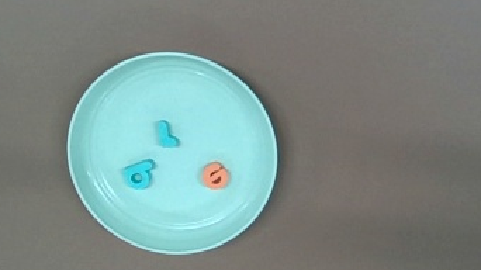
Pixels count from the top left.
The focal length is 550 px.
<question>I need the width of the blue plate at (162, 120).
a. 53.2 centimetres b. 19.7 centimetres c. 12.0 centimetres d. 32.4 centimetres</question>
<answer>b</answer>
